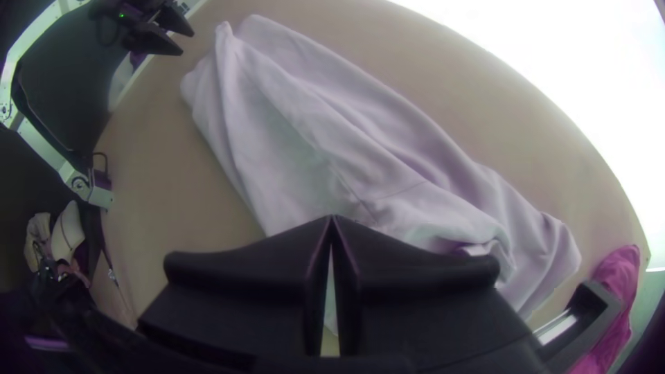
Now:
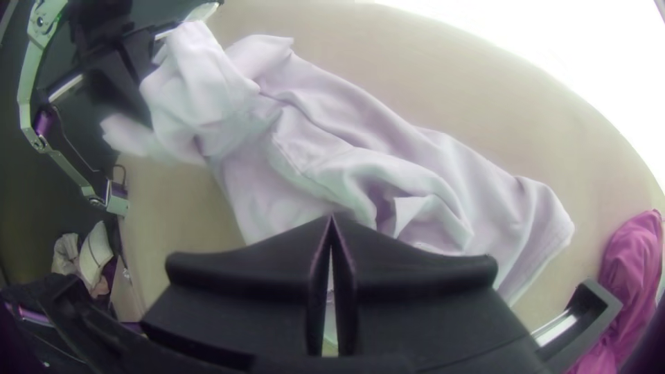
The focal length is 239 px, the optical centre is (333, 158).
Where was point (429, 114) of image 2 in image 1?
[476, 146]
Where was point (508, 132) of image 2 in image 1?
[537, 171]
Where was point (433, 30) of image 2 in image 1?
[480, 58]
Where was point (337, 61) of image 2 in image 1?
[385, 70]
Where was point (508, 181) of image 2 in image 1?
[538, 218]
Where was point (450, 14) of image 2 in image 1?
[494, 45]
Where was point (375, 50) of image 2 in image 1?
[425, 68]
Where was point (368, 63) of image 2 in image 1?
[418, 80]
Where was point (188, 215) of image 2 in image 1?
[194, 219]
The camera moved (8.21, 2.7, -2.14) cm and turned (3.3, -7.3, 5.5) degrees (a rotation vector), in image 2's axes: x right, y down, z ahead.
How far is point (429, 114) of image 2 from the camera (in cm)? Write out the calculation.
In image 1: (476, 146)
Lens distortion: too large to triangulate
Estimated depth ≈ 22.1 cm
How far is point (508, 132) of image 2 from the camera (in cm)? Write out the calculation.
In image 1: (537, 171)
Lens distortion: too large to triangulate
Estimated depth ≈ 18.2 cm
